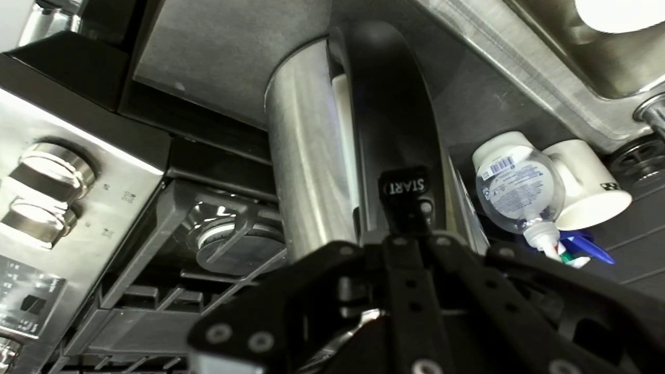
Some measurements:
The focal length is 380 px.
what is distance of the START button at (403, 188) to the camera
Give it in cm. 16.6 centimeters, roughly.
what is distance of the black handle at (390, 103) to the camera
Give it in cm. 18.4 centimeters, roughly.
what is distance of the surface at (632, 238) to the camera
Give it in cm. 52.4 centimeters, roughly.
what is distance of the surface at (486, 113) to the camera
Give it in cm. 42.0 centimeters, roughly.
